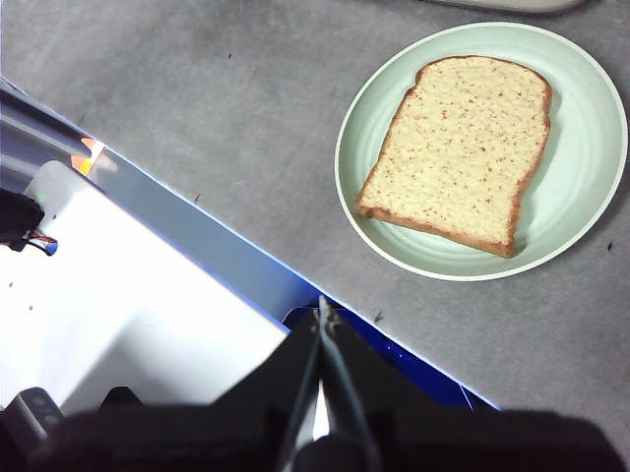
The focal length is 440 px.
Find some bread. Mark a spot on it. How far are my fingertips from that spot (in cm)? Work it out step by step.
Where the fingertips would meet: pixel (322, 320), depth ~ 13.4 cm
Bread: pixel (462, 147), depth ~ 32.0 cm
Forward = object depth - fingertip depth = 32.0 - 13.4 = 18.6 cm
Right of the fingertips ~ 10.0 cm
Down from the fingertips ~ -8.8 cm
Total distance = sqrt(forward**2 + right**2 + down**2) = sqrt(18.6**2 + 10.0**2 + (-8.8)**2) = 22.9 cm
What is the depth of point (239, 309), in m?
0.384
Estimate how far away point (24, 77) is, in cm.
61.5
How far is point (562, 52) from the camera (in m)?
0.313
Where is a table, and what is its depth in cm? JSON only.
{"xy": [198, 109], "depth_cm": 46.6}
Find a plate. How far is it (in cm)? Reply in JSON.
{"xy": [352, 177], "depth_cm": 35.9}
